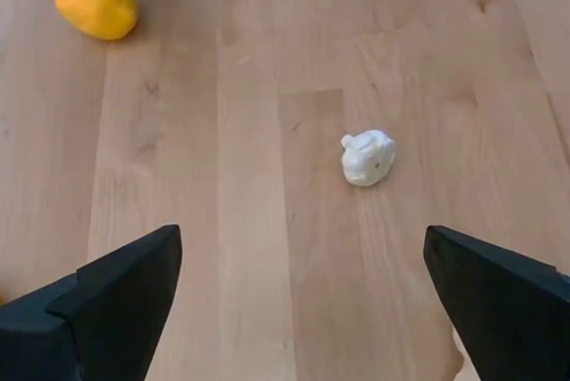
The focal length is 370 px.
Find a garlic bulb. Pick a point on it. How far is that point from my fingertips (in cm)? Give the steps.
Where the fingertips would meet: at (307, 248), depth ≈ 11.0 cm
Garlic bulb: at (368, 157), depth ≈ 22.7 cm
Ahead = object depth - fingertip depth = 22.7 - 11.0 = 11.7 cm
Right of the fingertips ≈ 4.8 cm
Down from the fingertips ≈ -3.5 cm
Distance = √(ahead² + right² + down²) = √(11.7² + 4.8² + (-3.5)²) = 13.1 cm
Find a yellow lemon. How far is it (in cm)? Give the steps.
Pixel: (94, 0)
Opposite edges: (56, 6), (136, 6)
Size in pixels = 136 - 56 = 80 px
Actual size ≈ 5.9 cm
Distance from the camera = focal length × actual size / size in pixels = 370 × 5.9 / 80 = 27.3 cm
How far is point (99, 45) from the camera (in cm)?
31.1
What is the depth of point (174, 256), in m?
0.097
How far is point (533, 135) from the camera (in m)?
0.249
